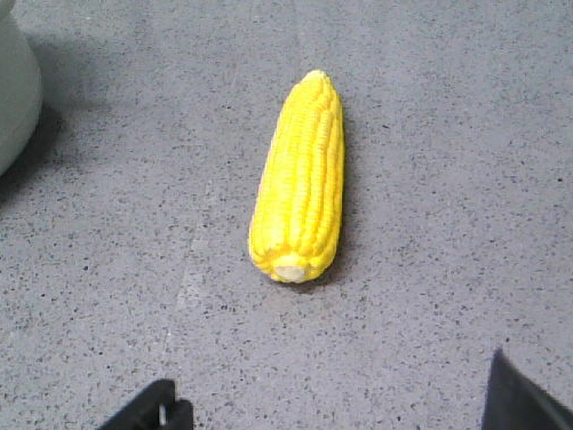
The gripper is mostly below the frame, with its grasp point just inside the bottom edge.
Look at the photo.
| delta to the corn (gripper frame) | left by 2 centimeters, then up by 0 centimeters, then forward by 22 centimeters |
